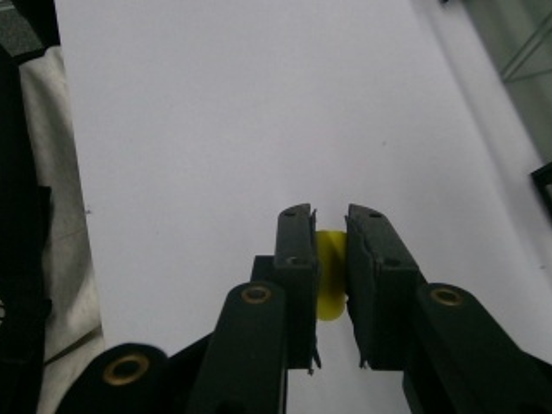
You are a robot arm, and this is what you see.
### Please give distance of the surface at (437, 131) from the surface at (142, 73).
139 mm

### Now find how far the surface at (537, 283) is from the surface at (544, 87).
77 mm

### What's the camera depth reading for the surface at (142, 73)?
179 mm

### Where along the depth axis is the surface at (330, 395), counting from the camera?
138 mm

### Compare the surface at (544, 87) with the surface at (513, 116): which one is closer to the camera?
the surface at (544, 87)

